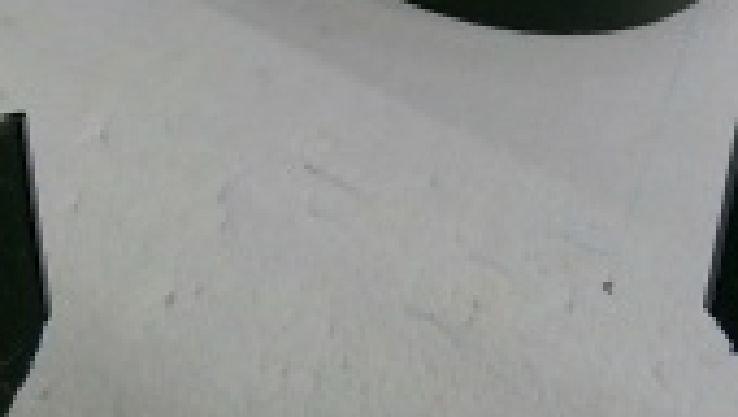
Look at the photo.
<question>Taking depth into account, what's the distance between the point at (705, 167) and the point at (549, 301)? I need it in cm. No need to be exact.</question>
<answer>That's roughly 6 centimeters.</answer>
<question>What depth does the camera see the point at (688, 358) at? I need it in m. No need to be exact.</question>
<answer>Its depth is about 0.19 meters.</answer>
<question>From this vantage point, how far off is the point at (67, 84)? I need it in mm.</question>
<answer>Depth: 199 millimeters.</answer>
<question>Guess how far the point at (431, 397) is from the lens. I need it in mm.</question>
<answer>170 millimeters or so.</answer>
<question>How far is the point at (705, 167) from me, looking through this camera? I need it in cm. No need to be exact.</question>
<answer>22 centimeters.</answer>
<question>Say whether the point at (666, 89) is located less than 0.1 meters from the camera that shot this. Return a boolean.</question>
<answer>False</answer>
